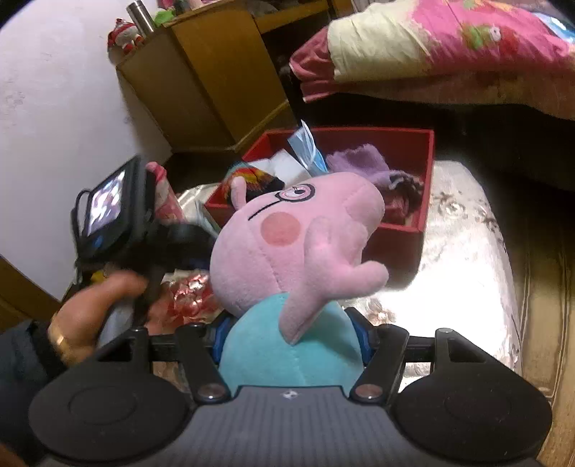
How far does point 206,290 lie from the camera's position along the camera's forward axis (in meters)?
0.358

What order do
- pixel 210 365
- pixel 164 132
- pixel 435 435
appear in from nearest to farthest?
pixel 435 435 → pixel 210 365 → pixel 164 132

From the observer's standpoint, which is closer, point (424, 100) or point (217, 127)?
point (424, 100)

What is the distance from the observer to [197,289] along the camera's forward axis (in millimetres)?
365

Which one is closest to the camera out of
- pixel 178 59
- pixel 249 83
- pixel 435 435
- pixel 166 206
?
pixel 435 435

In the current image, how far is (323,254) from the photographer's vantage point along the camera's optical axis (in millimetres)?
75

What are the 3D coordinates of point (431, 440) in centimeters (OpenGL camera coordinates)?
(2.7, -3.7, -3.6)

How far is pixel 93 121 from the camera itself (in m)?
0.765

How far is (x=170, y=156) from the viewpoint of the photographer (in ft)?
3.683

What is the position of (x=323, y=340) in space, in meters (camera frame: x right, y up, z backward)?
(0.011, -0.030, -0.085)

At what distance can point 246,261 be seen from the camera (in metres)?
0.104

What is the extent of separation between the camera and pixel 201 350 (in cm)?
7.5

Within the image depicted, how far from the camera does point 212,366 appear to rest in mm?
67

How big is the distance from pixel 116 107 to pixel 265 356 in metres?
1.209

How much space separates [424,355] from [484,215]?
11.66 inches

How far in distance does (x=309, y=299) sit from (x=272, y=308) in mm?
20

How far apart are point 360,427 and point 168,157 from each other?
1311 millimetres

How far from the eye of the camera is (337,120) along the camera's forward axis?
514 mm

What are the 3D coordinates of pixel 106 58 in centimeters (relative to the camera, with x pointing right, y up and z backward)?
(-75.9, 78.9, -68.6)

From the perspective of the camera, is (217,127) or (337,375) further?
(217,127)

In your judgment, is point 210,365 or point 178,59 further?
point 178,59

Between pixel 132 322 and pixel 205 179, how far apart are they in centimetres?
95.5

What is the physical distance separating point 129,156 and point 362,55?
3.334ft
